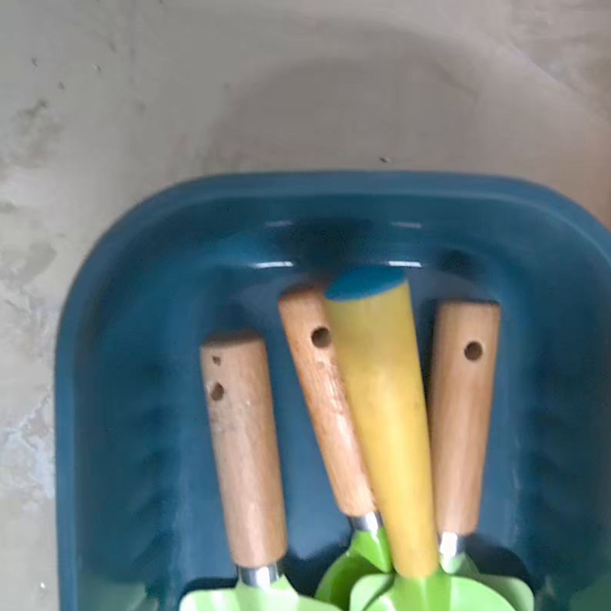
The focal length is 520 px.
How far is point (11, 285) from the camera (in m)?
0.198
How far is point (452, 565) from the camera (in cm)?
18.9
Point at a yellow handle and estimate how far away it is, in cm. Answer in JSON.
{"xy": [371, 315], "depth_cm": 14.4}
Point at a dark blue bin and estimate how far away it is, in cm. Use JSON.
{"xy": [575, 535], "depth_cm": 17.2}
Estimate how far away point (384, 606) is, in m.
0.190
